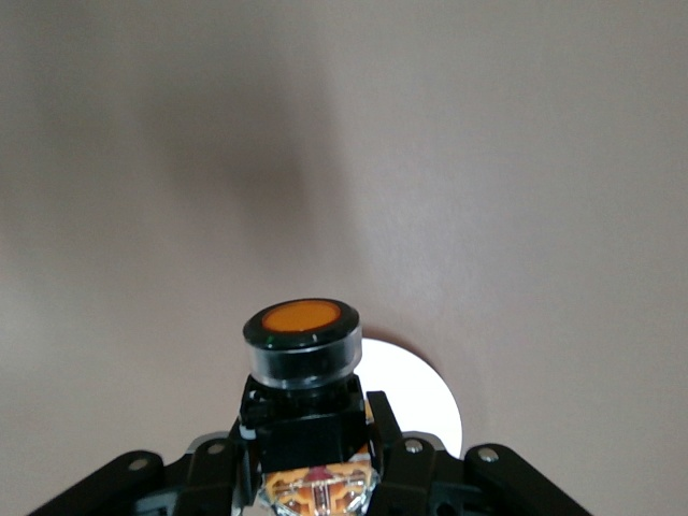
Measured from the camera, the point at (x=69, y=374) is 36 centimeters away.
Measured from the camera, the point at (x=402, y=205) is 33 centimeters away.
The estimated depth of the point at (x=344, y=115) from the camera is 32 centimeters.
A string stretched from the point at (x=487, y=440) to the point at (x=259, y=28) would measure 39 centimeters.
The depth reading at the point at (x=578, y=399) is 36 centimeters.
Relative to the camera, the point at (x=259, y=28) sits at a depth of 30 centimeters.
